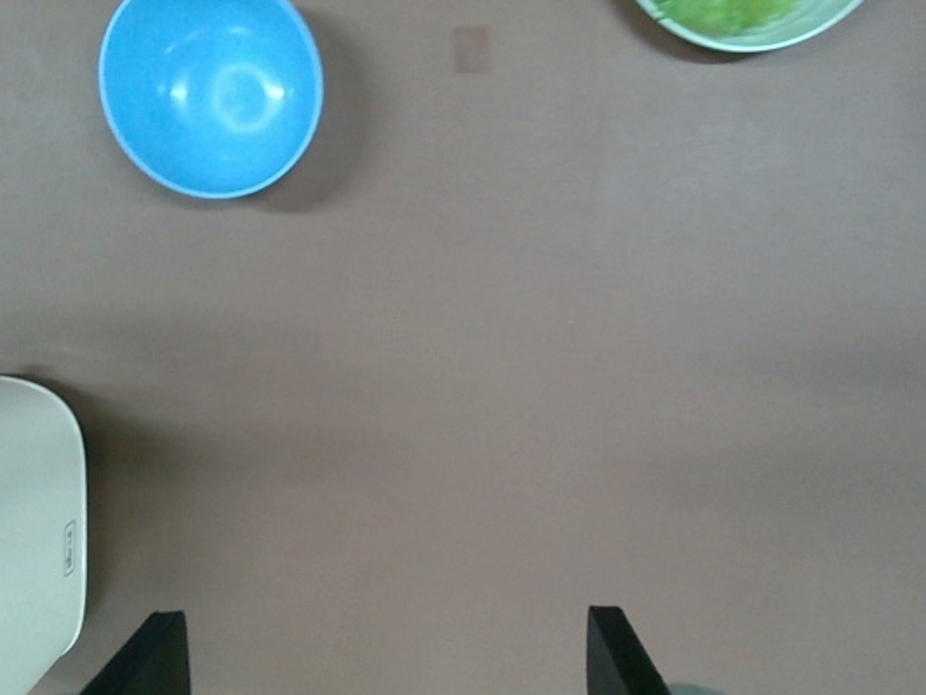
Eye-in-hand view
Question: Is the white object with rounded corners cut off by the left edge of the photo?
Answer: Yes, only part of it is in view at the left edge.

Question: Tell me how to nudge the arm so it's aiming right at the blue bowl at (213, 80). Report lengths in inches. Roughly is fine. Format: JSON Count right and up as positive.
Answer: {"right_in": -6, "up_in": 9}

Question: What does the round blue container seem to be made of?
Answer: It seems to be made of smooth, shiny plastic.

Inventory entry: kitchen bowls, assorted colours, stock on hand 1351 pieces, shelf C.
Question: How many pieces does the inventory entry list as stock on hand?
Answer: 1351 pieces

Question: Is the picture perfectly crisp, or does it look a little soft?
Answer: It looks a little soft, with fine detail slightly blurred.

